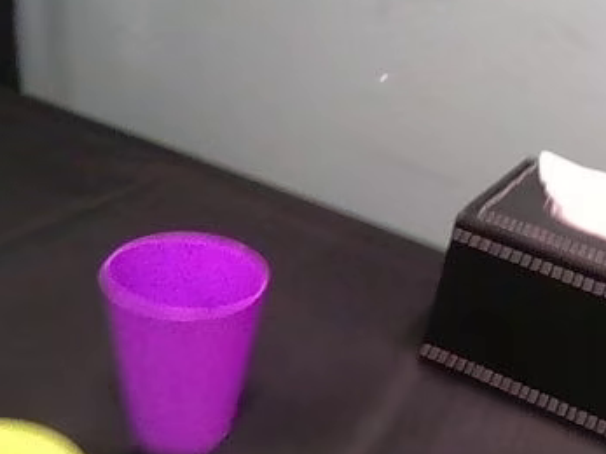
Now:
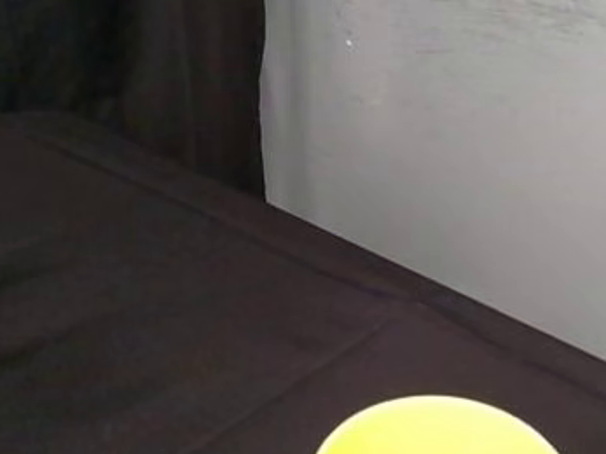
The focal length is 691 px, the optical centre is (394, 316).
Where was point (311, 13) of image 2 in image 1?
out of view
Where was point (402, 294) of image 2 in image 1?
[167, 162]
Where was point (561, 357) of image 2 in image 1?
[302, 204]
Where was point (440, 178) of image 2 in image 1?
[203, 103]
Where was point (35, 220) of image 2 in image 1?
out of view
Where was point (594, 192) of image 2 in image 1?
[337, 111]
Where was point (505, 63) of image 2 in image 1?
out of view
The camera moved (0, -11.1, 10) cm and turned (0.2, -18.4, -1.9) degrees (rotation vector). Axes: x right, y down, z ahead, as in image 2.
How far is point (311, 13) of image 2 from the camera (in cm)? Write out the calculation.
Match in image 1: out of view, so can't triangulate
Estimated depth ≈ 84.8 cm
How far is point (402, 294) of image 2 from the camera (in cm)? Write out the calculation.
Match in image 1: (167, 162)
Lens distortion: small
Without the rotation = (167, 162) rotated by (-0.2, 18.4, 1.9) degrees = (401, 169)
Parallax in y = 169 - 294 = -125 px
Pixels from centre = 169 - 316 = -147 px
Depth = (focal length · move down - pixels from centre · move ahead) / parallax = (691 · (-11.1) - (-147) · 10) / (-125) = (-7670.1 - (-1470)) / (-125) = -6200.1 / (-125) = 49.6 cm
